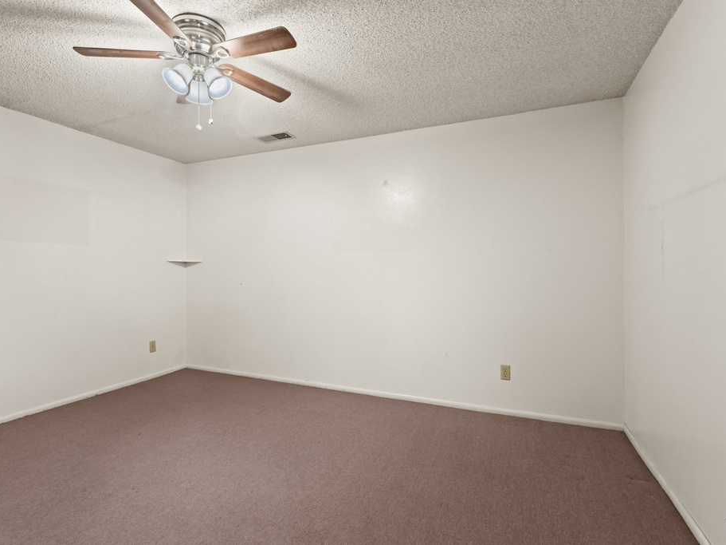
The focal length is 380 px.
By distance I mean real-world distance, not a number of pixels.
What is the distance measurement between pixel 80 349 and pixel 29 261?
0.84 m

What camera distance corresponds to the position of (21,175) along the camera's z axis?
2.82 metres

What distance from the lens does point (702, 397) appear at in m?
1.55

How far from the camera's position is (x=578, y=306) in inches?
110

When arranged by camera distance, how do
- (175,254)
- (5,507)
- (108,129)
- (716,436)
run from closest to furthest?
(716,436) < (5,507) < (108,129) < (175,254)

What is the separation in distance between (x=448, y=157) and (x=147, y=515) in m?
3.02

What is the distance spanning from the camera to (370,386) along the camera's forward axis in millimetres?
3422

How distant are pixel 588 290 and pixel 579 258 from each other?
0.77 feet

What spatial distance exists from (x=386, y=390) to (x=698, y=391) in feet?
7.23

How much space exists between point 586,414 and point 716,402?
1.45 metres

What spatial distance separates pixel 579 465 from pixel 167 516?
216cm

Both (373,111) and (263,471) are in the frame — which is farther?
(373,111)

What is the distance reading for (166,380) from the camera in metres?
3.78

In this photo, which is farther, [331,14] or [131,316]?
[131,316]

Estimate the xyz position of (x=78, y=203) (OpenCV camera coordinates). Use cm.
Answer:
(-245, -59, 320)

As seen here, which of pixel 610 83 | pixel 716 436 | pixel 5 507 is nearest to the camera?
pixel 716 436

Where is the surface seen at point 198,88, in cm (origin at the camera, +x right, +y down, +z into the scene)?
(-97, -108, 222)

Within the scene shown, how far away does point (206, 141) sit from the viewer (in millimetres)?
3484

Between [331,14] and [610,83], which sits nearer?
[331,14]

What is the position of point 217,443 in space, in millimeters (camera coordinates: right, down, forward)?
(-933, 1094, 2414)

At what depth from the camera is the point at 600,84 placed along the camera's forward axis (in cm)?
249

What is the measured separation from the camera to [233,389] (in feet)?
11.6

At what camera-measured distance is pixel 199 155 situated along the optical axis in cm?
392
